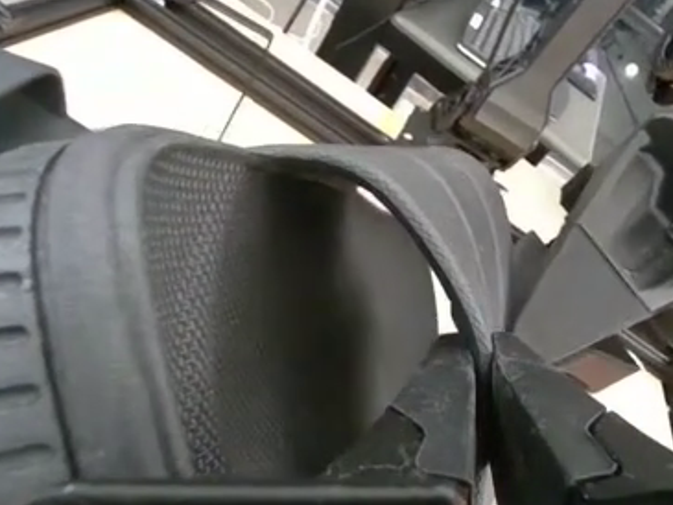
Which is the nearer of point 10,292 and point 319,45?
point 10,292

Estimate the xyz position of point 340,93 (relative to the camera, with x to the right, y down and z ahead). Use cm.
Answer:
(0.6, -17.8, 67.0)

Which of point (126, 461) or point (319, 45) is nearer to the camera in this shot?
point (126, 461)

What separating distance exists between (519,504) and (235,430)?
0.186ft

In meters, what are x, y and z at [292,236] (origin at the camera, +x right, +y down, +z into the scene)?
(-0.009, -0.003, 0.136)

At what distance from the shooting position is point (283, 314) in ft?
0.433

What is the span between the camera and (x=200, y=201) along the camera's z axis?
108 mm

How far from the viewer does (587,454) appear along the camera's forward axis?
0.059 m

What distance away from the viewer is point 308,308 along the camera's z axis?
14.0 centimetres

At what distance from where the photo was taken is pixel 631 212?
0.473 ft

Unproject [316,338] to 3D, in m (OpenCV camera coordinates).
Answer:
(-0.004, 0.020, 0.141)

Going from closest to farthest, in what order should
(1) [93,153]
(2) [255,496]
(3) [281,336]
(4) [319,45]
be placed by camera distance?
1. (2) [255,496]
2. (1) [93,153]
3. (3) [281,336]
4. (4) [319,45]

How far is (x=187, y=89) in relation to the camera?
54.7cm

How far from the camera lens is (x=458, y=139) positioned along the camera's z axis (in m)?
0.581

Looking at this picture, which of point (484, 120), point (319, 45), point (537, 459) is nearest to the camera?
point (537, 459)

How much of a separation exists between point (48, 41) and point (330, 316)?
0.450 m

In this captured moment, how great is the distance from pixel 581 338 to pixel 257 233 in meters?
0.079

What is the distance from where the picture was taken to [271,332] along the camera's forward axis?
127 mm

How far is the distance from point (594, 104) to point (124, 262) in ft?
3.408

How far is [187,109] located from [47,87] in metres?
0.208

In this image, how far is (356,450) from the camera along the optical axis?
6.3 cm

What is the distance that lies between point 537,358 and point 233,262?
6.0 cm

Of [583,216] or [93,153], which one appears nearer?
[93,153]
